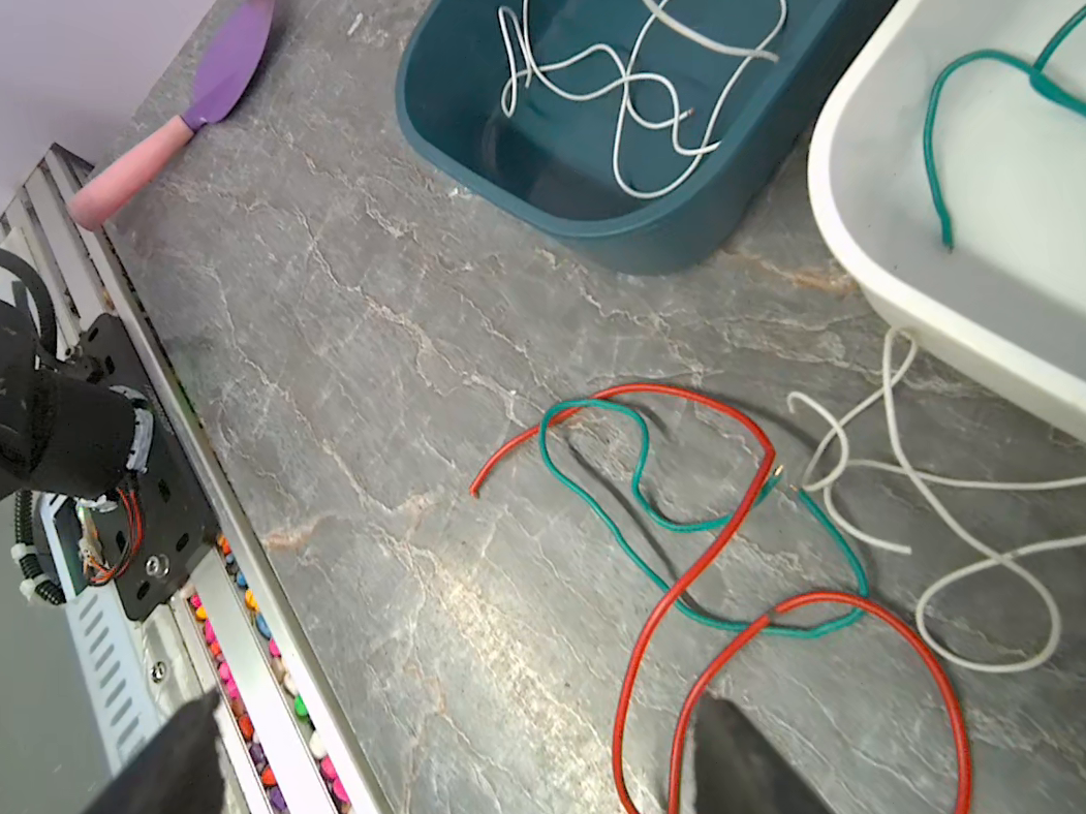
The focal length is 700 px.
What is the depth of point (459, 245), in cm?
35.3
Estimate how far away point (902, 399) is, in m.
0.237
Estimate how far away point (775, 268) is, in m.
0.271
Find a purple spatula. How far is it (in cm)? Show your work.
Location: (233, 53)
Edge pixels: (87, 228), (272, 16)
Apparent span = sqrt((272 - 87)^2 + (228 - 16)^2) = 281 px
True span: about 19.4 cm
Depth = focal length * true span / apparent span = 700 * 19.4 / 281 = 48.3 cm
